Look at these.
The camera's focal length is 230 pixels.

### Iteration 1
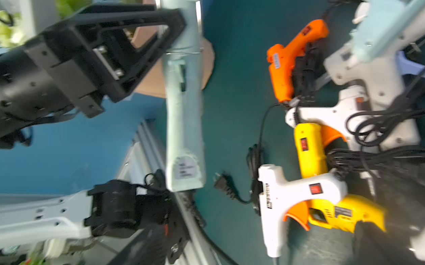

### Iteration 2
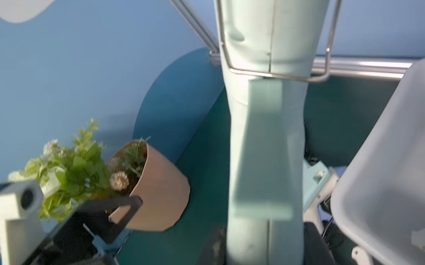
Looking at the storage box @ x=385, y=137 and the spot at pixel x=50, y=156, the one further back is the spot at pixel x=50, y=156.
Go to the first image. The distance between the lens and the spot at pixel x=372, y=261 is 8 cm.
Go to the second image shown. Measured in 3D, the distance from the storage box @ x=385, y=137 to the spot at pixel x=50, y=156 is 65 cm.
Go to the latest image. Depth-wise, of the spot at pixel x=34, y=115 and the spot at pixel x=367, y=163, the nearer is the spot at pixel x=367, y=163.
